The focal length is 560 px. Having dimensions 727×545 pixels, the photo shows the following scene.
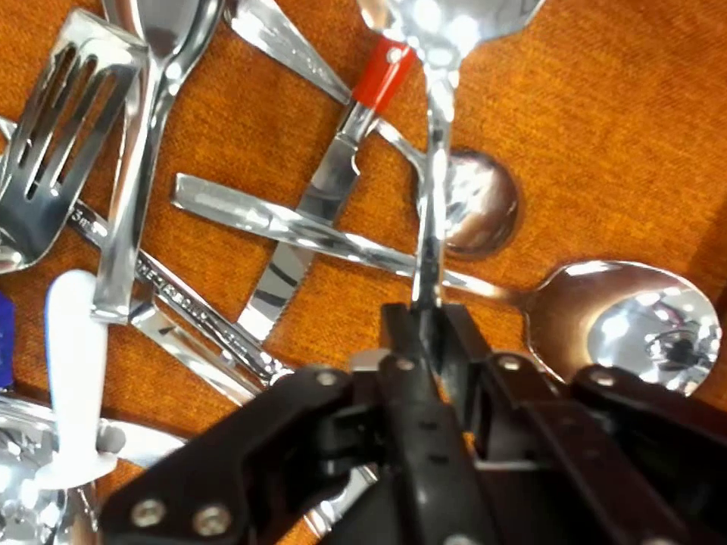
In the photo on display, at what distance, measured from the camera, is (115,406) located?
237mm

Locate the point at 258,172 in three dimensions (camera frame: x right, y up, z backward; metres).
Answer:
(-0.042, 0.040, -0.218)

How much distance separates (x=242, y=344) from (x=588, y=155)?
160 millimetres

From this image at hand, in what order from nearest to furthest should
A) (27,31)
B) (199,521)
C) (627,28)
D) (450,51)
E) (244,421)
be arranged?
(199,521)
(244,421)
(450,51)
(27,31)
(627,28)

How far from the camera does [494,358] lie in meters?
0.135

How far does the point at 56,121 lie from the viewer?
0.653 feet

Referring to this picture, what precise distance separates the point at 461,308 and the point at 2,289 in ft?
0.603

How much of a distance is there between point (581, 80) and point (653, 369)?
0.372ft

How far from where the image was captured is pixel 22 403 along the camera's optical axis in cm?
22.1

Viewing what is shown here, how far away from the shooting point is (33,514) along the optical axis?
0.213m

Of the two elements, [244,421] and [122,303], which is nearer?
[244,421]

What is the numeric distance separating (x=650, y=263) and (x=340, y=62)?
15.3 cm

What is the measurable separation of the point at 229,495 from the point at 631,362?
178mm

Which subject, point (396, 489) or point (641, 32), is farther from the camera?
point (641, 32)

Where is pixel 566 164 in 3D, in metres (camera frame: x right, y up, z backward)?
(0.081, 0.043, -0.228)

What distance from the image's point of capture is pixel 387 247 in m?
0.228

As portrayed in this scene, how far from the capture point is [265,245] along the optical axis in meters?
0.225

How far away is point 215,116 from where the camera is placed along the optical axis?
0.212 metres

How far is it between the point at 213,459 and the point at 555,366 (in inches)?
6.98

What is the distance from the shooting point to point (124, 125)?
20.1 cm

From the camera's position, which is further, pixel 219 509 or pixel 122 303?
pixel 122 303

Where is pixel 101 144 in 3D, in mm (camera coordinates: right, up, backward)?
(-95, 47, -196)

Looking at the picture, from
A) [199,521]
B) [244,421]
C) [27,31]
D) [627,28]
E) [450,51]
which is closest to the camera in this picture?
[199,521]
